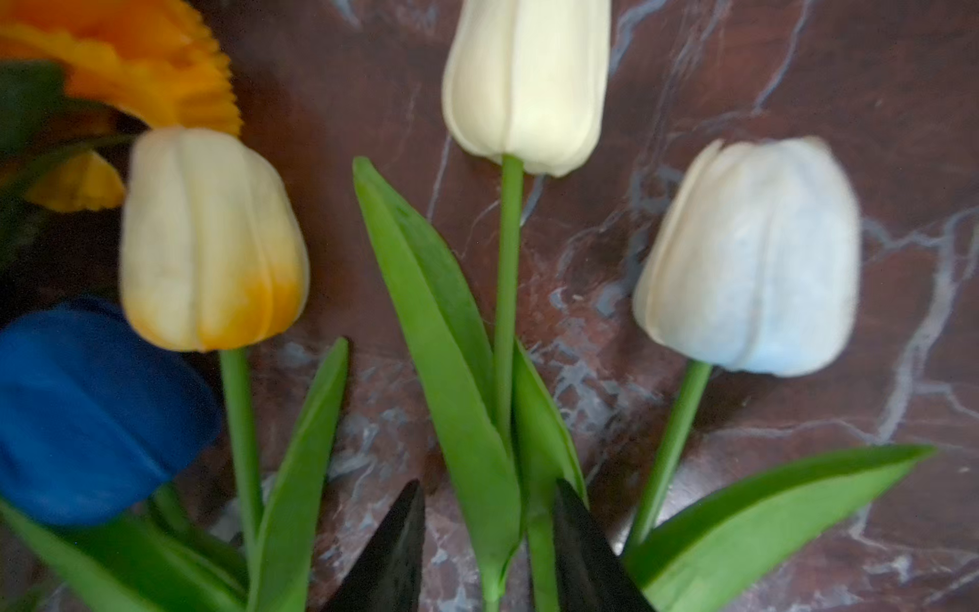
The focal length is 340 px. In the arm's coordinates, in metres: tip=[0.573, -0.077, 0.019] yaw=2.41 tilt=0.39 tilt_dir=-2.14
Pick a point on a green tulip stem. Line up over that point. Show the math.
Green tulip stem: at (505, 277)
Spot straight below the gripper: (484, 503)
Error right in the picture ≈ 0.005 m
Error up in the picture ≈ 0.058 m
Picture right, in the arm's axes = (cos(yaw), sin(yaw)) = (cos(2.41), sin(2.41)) = (-0.744, 0.668)
Picture up, in the arm's axes = (-sin(yaw), cos(yaw)) = (-0.668, -0.744)
Move = error right · picture right + error up · picture up = 0.005 · (-0.744, 0.668) + 0.058 · (-0.668, -0.744) = (-0.042, -0.040) m
Target = tip + move = (0.573, -0.077) + (-0.042, -0.040) = (0.531, -0.117) m
Length of the move = √((-0.042)² + (-0.040)²) = 0.058 m
Lined up before moving (within 0.02 m)? 0.058 ≥ 0.02, so no
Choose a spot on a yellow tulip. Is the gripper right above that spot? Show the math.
Yellow tulip: at (212, 262)
Spot straight below the gripper: (484, 503)
Error right in the picture ≈ -0.053 m
Error up in the picture ≈ 0.061 m
Picture right, in the arm's axes = (cos(yaw), sin(yaw)) = (cos(2.41), sin(2.41)) = (-0.744, 0.668)
Picture up, in the arm's axes = (-sin(yaw), cos(yaw)) = (-0.668, -0.744)
Move = error right · picture right + error up · picture up = -0.053 · (-0.744, 0.668) + 0.061 · (-0.668, -0.744) = (-0.001, -0.081) m
Target = tip + move = (0.573, -0.077) + (-0.001, -0.081) = (0.572, -0.158) m
Length of the move = √((-0.001)² + (-0.081)²) = 0.081 m
Lined up (within 0.02 m)? 0.081 ≥ 0.02, so no
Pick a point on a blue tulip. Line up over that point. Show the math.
Blue tulip: at (110, 415)
Spot straight below the gripper: (484, 503)
Error right in the picture ≈ -0.081 m
Error up in the picture ≈ 0.030 m
Picture right, in the arm's axes = (cos(yaw), sin(yaw)) = (cos(2.41), sin(2.41)) = (-0.744, 0.668)
Picture up, in the arm's axes = (-sin(yaw), cos(yaw)) = (-0.668, -0.744)
Move = error right · picture right + error up · picture up = -0.081 · (-0.744, 0.668) + 0.030 · (-0.668, -0.744) = (0.040, -0.076) m
Target = tip + move = (0.573, -0.077) + (0.040, -0.076) = (0.613, -0.153) m
Length of the move = √(0.040² + (-0.076)²) = 0.086 m
Lined up before moving (within 0.02 m)? 0.086 ≥ 0.02, so no
